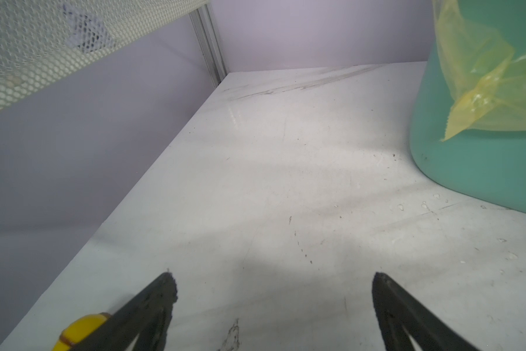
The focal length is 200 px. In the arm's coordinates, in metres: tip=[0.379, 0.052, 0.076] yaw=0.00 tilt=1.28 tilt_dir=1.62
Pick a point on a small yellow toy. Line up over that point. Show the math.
Small yellow toy: pixel (88, 323)
Going straight down, the gripper lands at: (288, 318)
Gap right in the image ~ -0.125 m
Gap up in the image ~ -0.003 m
Image right, in the arm's axes = (cos(yaw), sin(yaw)) = (cos(0.00), sin(0.00)) = (1.000, 0.000)
Image up, in the arm's axes = (-sin(yaw), cos(yaw)) = (0.000, 1.000)
Move = gap right * image right + gap up * image up = -0.125 * (1.000, 0.000) + (-0.003) * (0.000, 1.000) = (-0.125, -0.003) m
Target = tip + move = (0.379, 0.052) + (-0.125, -0.003) = (0.254, 0.049) m
Length of the move = sqrt((-0.125)**2 + (-0.003)**2) = 0.125 m
Already lined up (within 0.02 m)? 0.125 >= 0.02, so no
